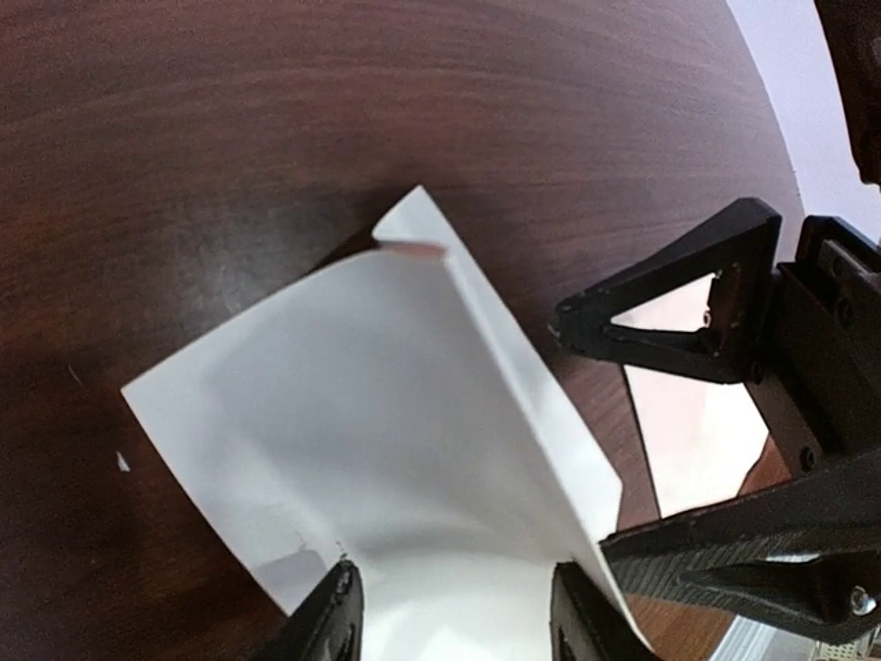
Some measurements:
1. What left-right and up-down translation of the end effector aligns it with the whiter sheet located at x=375, y=416, leaving depth alone (cm)? Use signs: + is left and up.
2.1, 2.2
2. how far forward along the gripper's axis is the whiter sheet located at x=375, y=416 relative to the finger tips
(Unit: cm)
3.5
